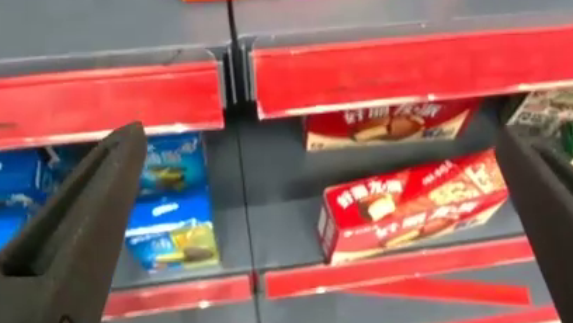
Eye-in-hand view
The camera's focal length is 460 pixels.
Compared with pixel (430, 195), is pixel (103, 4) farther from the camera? no
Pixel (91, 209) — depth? 9.0 cm
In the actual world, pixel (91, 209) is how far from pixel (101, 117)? 20.7 cm
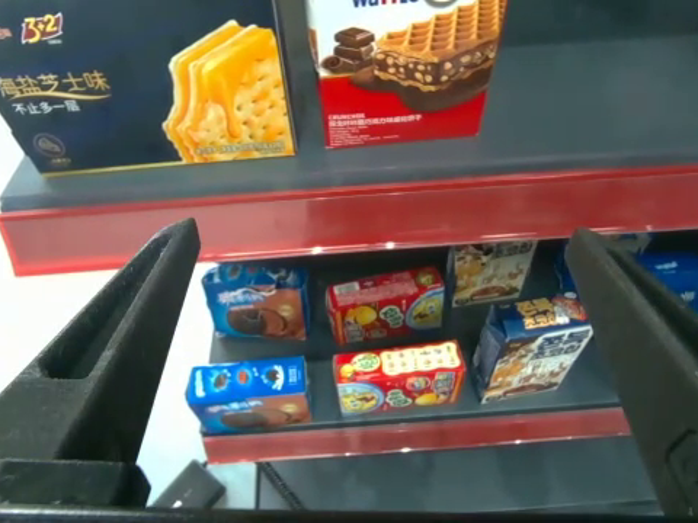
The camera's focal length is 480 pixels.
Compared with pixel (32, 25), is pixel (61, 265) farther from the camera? yes
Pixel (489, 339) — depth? 53.0 cm
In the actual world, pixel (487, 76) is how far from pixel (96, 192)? 23.7 cm
